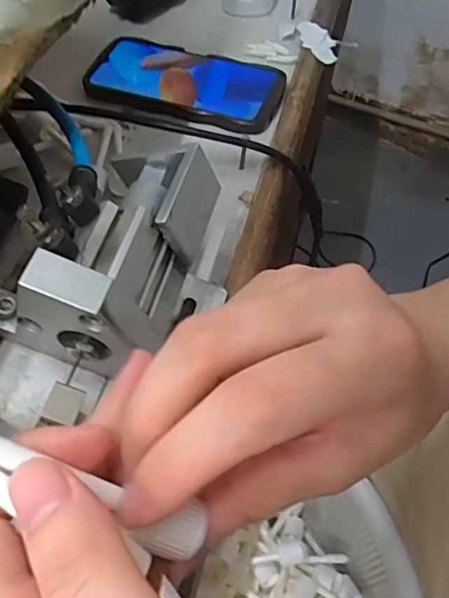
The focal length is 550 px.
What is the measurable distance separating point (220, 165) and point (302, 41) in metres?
0.176

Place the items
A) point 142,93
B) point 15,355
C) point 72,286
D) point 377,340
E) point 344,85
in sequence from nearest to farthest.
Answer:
point 377,340 → point 72,286 → point 15,355 → point 142,93 → point 344,85

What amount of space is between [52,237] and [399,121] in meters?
1.462

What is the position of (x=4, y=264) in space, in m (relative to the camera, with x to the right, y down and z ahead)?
(-0.122, -0.019, 0.306)

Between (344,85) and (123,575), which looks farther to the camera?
(344,85)

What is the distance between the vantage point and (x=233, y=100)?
1.540ft

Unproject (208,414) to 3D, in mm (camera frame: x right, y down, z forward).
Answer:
(-4, 27, 129)

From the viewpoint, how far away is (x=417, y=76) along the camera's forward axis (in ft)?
4.583

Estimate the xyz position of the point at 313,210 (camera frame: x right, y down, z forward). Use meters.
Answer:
(0.075, -0.074, 0.464)

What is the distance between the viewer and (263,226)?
1.281 ft

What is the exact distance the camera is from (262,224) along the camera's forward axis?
391 mm

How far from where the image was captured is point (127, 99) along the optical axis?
1.567ft

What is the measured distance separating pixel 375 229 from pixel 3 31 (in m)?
1.283

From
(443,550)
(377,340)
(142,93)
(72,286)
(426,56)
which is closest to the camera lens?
(377,340)

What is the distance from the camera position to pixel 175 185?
286mm

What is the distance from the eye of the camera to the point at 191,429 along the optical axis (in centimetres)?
13.0

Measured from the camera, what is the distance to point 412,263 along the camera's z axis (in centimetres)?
144.2

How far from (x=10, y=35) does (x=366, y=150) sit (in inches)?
50.60

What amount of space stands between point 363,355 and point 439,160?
152.5cm

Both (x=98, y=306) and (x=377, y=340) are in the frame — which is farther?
(x=98, y=306)

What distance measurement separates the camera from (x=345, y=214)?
55.24 inches

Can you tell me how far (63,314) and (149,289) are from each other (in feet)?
0.160

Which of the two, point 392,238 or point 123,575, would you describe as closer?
point 123,575
